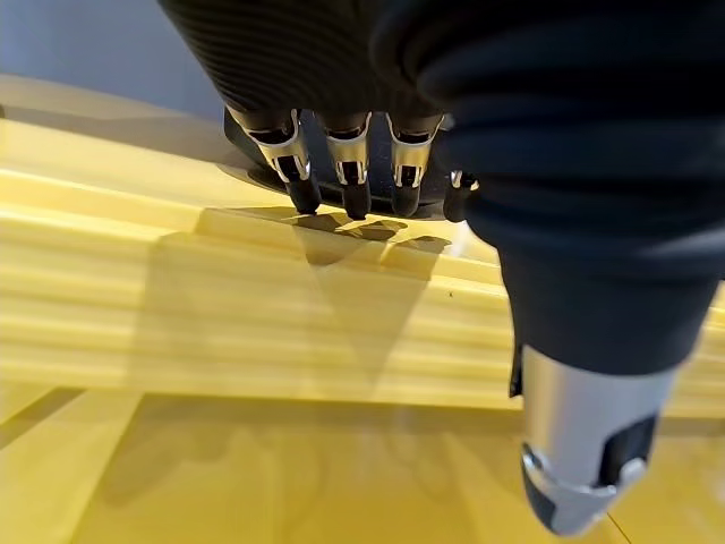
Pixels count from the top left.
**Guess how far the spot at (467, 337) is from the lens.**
about 11.7cm

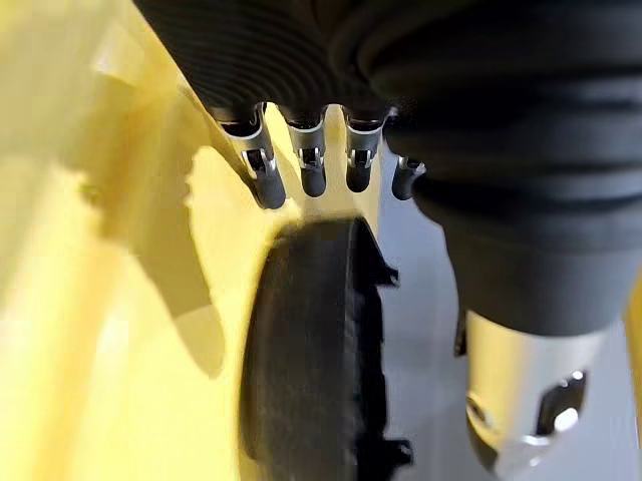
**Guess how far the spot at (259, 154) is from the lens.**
about 13.6cm

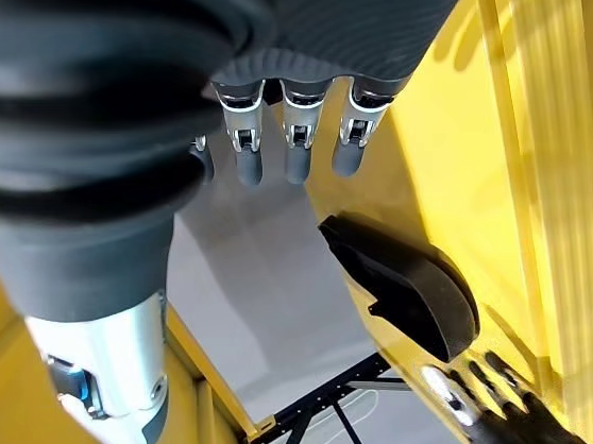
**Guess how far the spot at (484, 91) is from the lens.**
about 21.7cm

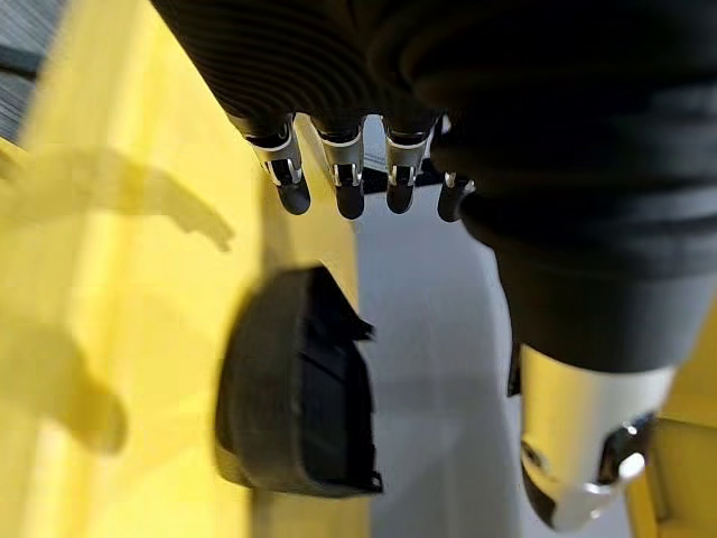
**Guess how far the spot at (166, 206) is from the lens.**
about 19.0cm

